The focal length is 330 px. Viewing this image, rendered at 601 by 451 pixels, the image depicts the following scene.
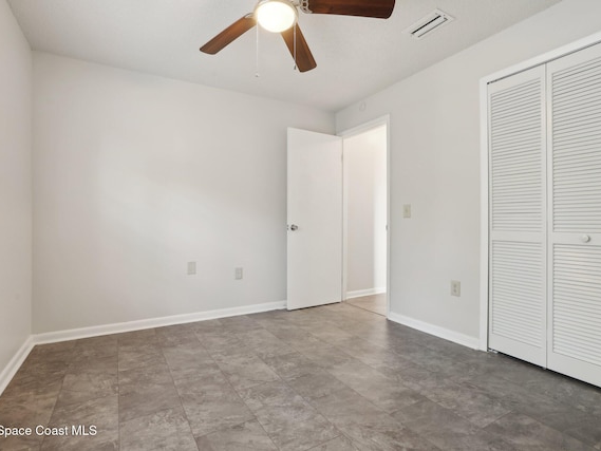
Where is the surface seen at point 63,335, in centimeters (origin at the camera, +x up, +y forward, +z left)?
(-94, 273, 202)

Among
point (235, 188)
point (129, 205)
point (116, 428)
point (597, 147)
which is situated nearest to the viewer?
point (116, 428)

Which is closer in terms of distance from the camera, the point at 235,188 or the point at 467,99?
the point at 467,99

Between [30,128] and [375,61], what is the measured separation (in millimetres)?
2948

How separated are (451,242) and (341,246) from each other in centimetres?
152

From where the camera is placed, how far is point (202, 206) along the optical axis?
11.1 ft

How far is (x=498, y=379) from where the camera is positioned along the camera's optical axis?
2.12 metres

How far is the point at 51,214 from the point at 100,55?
1423mm

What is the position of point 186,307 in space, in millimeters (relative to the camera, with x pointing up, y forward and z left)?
(-838, 3284, 1163)

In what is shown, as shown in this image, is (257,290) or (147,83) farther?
(257,290)

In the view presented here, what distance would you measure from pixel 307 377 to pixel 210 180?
220 cm

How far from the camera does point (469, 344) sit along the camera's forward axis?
2.68m

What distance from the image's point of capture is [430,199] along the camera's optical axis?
9.87ft

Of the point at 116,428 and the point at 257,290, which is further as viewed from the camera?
the point at 257,290

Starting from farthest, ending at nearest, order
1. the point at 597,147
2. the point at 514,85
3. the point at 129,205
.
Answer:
the point at 129,205, the point at 514,85, the point at 597,147

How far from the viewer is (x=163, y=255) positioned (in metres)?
3.17

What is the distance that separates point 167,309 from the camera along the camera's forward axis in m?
3.19

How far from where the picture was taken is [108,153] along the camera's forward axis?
2.92m

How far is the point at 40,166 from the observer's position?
2667mm

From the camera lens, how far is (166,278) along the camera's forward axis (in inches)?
125

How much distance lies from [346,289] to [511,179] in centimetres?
241

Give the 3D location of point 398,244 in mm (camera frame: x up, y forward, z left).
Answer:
(-192, 3315, -985)

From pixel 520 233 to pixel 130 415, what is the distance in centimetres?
272
